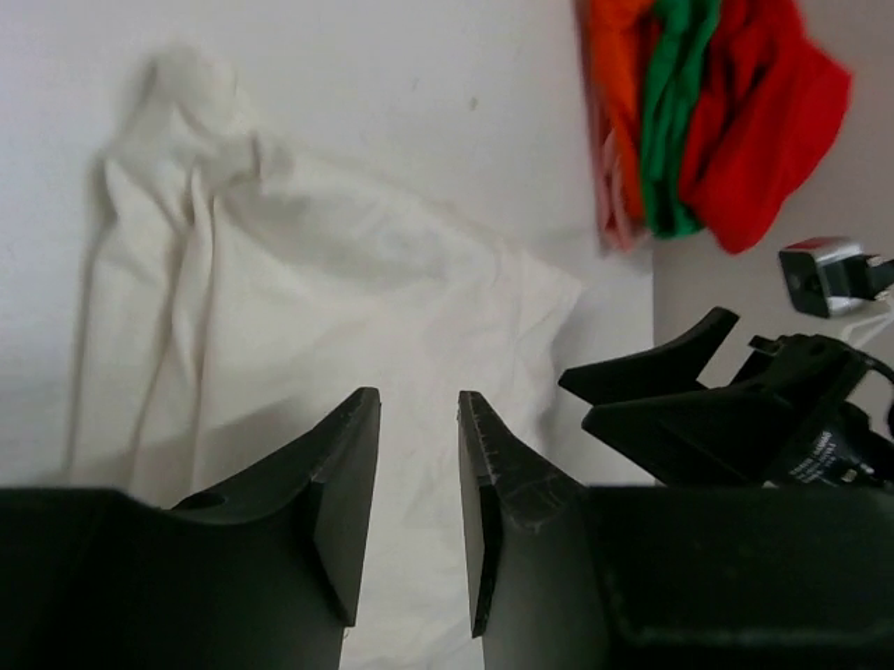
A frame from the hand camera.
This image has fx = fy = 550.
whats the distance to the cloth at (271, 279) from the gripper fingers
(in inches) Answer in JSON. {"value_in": 3.5}
